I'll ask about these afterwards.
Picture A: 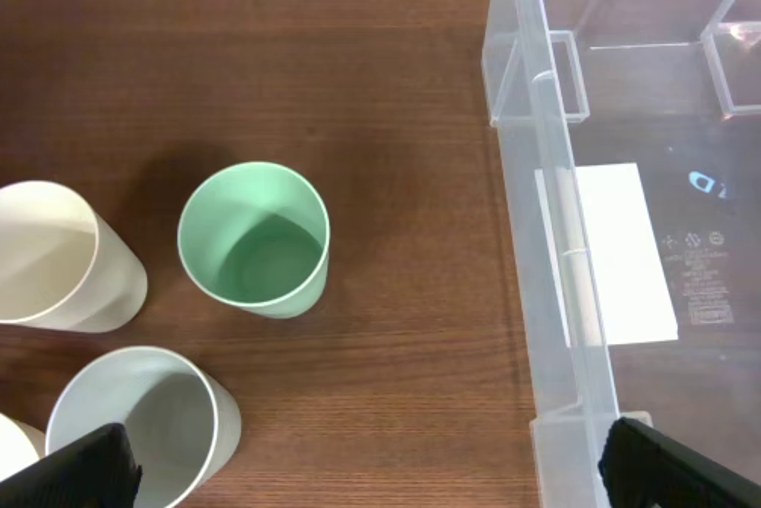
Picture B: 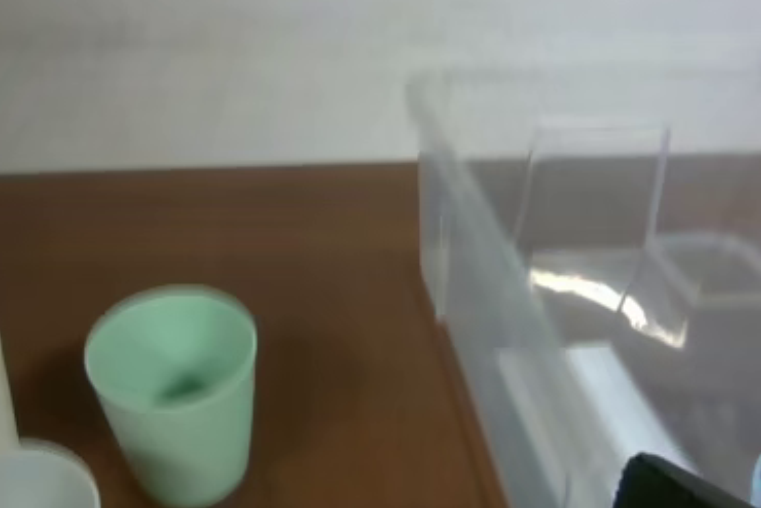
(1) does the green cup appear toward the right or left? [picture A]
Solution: left
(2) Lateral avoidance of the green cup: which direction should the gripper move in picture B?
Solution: right
